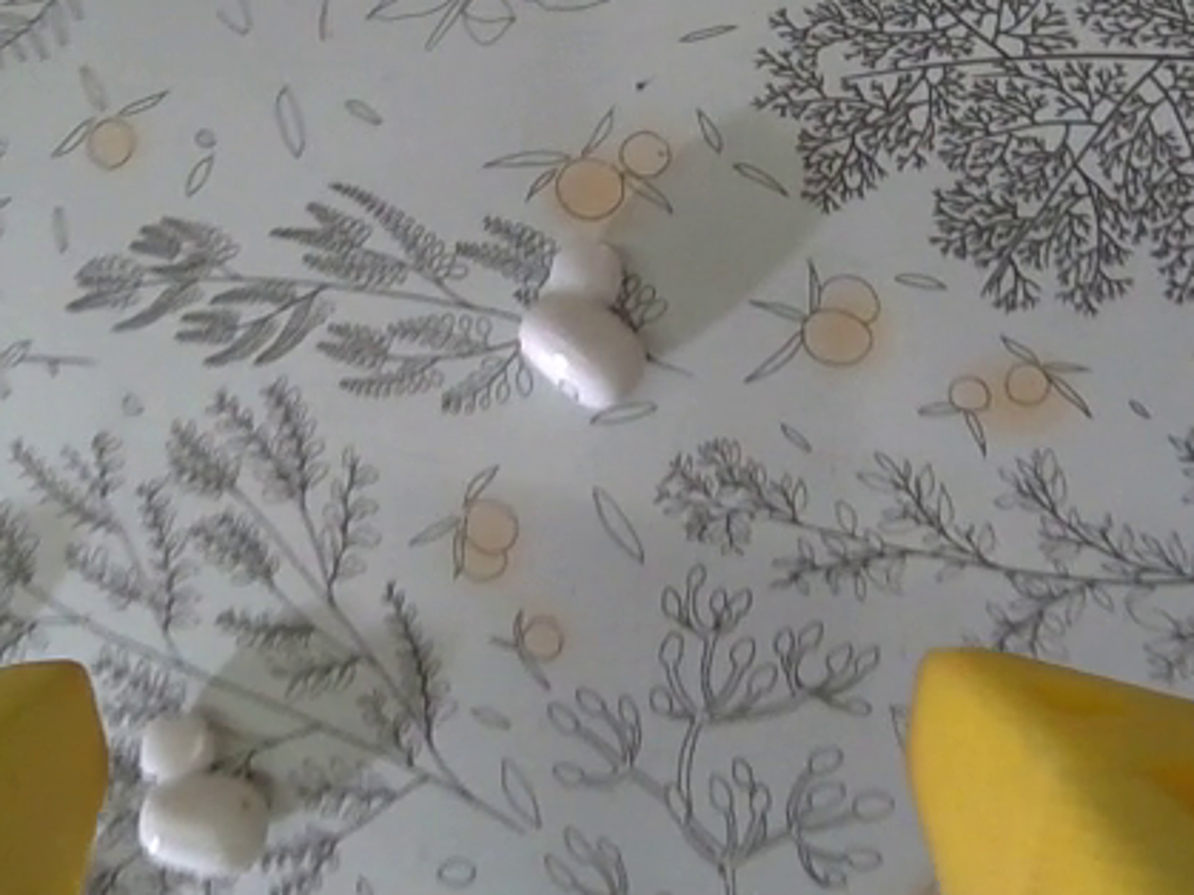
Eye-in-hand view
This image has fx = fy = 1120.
width of the tiny white earbud at (203,828) in scene = 2.0 centimeters
